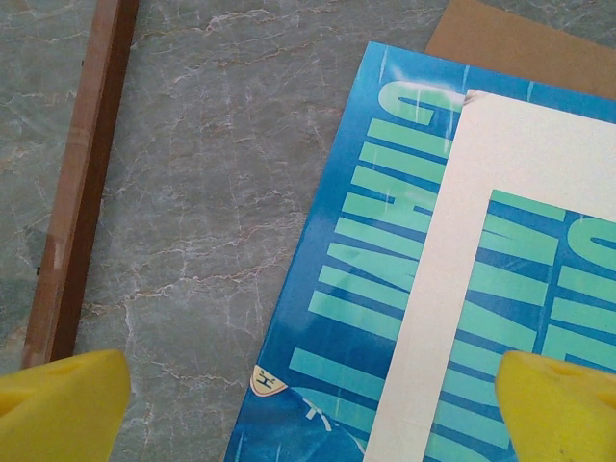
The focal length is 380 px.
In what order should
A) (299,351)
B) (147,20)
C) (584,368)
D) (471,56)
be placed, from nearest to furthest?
(584,368) < (299,351) < (471,56) < (147,20)

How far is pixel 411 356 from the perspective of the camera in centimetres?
17.7

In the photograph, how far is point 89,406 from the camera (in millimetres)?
78

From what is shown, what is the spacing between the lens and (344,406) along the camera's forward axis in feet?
0.576

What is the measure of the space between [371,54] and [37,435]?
212mm

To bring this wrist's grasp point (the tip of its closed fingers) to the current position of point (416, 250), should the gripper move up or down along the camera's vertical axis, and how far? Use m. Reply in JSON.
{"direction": "up", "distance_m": 0.024}

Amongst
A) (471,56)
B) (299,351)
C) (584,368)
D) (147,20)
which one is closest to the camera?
(584,368)

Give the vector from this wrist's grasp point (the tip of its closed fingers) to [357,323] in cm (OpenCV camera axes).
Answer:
(2.2, 1.1, 8.9)

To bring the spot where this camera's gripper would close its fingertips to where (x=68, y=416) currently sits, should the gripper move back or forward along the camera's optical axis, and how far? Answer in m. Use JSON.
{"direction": "back", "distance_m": 0.021}

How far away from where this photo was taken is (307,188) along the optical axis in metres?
0.200

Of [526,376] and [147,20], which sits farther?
[147,20]

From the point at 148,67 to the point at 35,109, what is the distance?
7.3cm

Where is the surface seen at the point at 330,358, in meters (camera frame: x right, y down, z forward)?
(0.009, 0.063, 0.180)

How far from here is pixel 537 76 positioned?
0.650ft

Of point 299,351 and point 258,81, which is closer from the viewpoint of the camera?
point 299,351

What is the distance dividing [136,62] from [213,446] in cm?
21.7

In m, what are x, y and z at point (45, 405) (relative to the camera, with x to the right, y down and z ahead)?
(-0.047, 0.032, 0.066)

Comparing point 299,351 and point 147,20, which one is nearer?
point 299,351

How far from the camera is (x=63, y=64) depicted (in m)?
0.228

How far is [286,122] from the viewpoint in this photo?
208mm

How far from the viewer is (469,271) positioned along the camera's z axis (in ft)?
0.597

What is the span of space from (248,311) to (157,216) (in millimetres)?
73

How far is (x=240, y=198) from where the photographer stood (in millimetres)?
202

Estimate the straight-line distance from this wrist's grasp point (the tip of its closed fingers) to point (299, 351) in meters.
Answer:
0.092

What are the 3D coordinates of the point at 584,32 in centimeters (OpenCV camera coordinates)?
(14.8, -10.6, 20.2)

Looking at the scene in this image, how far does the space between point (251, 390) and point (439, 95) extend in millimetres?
179

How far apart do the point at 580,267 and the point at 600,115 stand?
80 millimetres
